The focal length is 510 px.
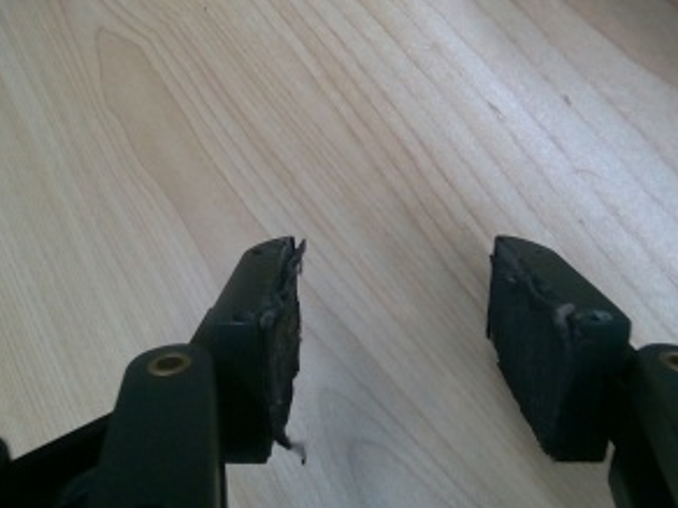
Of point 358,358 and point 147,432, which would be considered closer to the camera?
point 147,432

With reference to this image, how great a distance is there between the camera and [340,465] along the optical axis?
5.11 inches

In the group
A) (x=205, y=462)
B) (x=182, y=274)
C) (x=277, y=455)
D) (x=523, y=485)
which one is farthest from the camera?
(x=182, y=274)

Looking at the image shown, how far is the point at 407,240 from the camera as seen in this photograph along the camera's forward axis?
0.434 feet

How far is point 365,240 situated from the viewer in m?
0.137

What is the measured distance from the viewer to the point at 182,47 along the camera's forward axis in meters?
0.174

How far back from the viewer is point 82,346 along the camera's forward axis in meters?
0.170

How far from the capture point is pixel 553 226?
0.119m

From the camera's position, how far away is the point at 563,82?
12.3 centimetres

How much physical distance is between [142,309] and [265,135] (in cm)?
6.8

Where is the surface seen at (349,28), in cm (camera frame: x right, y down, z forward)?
(0.3, -6.7, 14.9)

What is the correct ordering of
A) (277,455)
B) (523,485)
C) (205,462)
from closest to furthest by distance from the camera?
(205,462), (523,485), (277,455)

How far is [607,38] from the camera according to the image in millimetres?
121

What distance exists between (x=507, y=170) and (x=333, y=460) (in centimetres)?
8.6

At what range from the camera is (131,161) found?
174 millimetres

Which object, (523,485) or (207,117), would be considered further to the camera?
(207,117)

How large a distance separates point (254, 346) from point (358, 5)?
0.118 m

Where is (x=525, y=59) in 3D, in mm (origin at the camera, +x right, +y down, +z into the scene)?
(48, -50, 128)

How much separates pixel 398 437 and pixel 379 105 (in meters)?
0.089

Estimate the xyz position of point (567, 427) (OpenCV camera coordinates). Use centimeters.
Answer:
(3.4, 2.6, 7.4)

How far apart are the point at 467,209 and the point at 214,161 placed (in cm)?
8.1

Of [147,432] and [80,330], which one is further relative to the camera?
[80,330]

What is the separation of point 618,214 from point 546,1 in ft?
0.194
